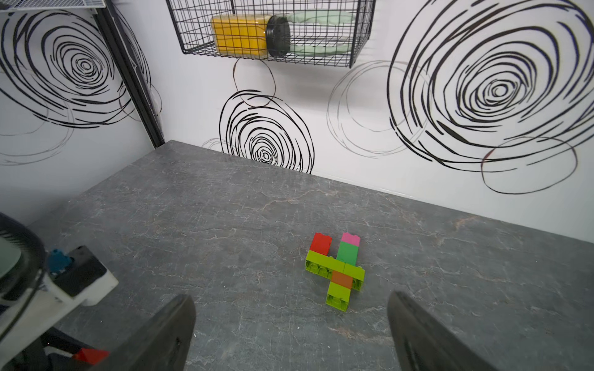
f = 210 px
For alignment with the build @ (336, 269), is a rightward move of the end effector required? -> Yes
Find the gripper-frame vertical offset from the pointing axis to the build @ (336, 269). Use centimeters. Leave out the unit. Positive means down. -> 17.7
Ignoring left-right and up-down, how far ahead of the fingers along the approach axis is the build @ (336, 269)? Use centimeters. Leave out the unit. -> 18.2
